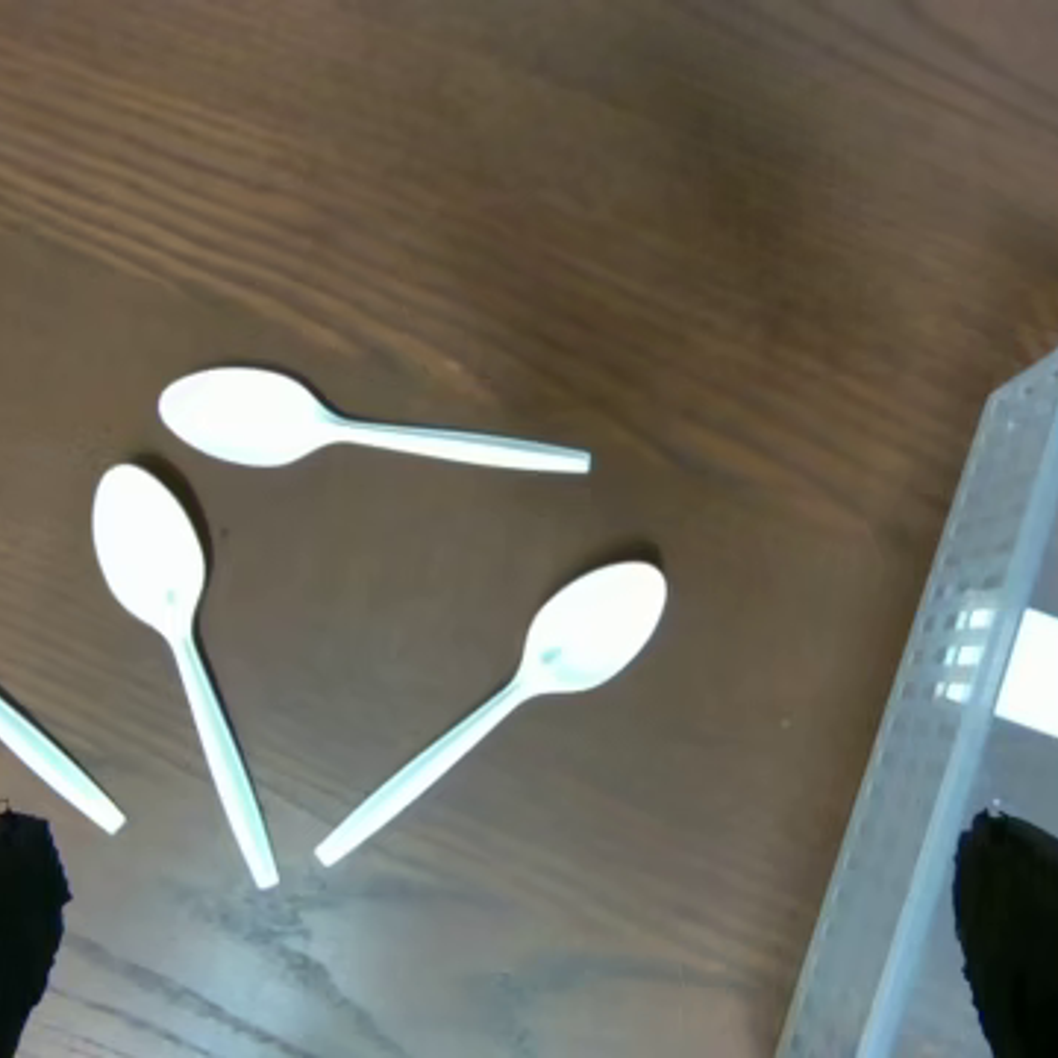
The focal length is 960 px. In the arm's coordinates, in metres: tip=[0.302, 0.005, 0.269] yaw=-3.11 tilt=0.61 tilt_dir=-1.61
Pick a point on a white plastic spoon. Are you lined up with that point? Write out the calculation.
White plastic spoon: at (245, 412)
Going straight down, the gripper lands at: (455, 722)
Error right in the picture ~ -0.084 m
Error up in the picture ~ 0.119 m
Picture right, in the arm's axes = (cos(yaw), sin(yaw)) = (cos(-3.11), sin(-3.11)) = (-1.000, -0.032)
Picture up, in the arm's axes = (-sin(yaw), cos(yaw)) = (0.032, -1.000)
Move = error right * picture right + error up * picture up = -0.084 * (-1.000, -0.032) + 0.119 * (0.032, -1.000) = (0.088, -0.116) m
Target = tip + move = (0.302, 0.005) + (0.088, -0.116) = (0.390, -0.111) m
Distance to move = sqrt(0.088**2 + (-0.116)**2) = 0.146 m
Lined up (within 0.02 m)? 0.146 >= 0.02, so no
